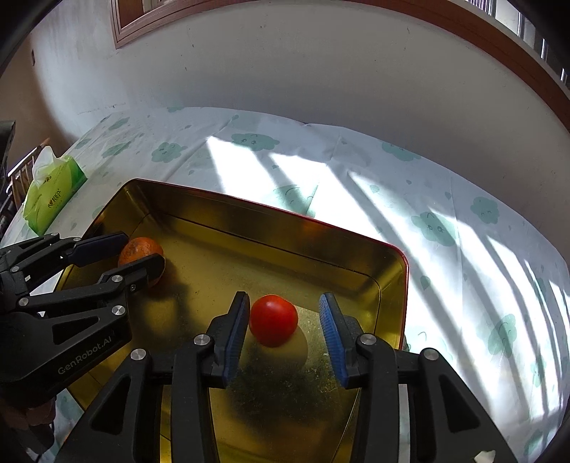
Which object lies further away from the lens, the spot at (152, 270) or the spot at (183, 209)? Use a full sentence.
Checking the spot at (152, 270) against the spot at (183, 209), the farther from the camera turns out to be the spot at (183, 209).
Which of the spot at (188, 397) and the spot at (248, 167) is at the front, depth-wise? Use a full sentence.
Between the spot at (188, 397) and the spot at (248, 167), the one more in the foreground is the spot at (188, 397).
Taking 0.3 meters as the threshold, is the spot at (314, 235) beyond it from the camera? Yes or no?
No.
